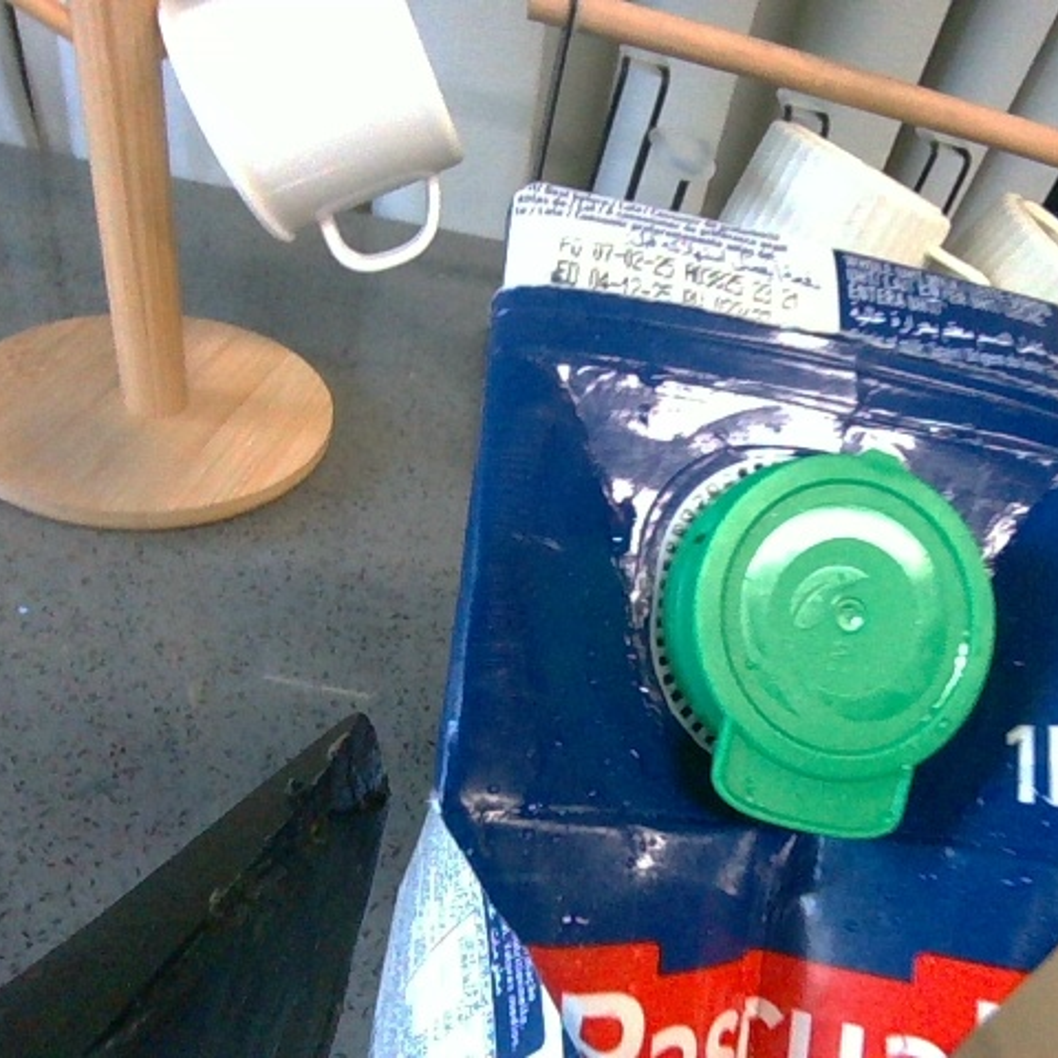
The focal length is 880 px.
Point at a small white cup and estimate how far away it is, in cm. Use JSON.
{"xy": [316, 102], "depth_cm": 25.2}
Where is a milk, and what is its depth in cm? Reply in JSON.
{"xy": [787, 664], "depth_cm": 7.3}
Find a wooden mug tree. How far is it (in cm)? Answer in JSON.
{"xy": [137, 333], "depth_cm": 30.5}
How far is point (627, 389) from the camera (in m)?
0.087
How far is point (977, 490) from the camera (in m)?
0.089
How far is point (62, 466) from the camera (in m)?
0.296
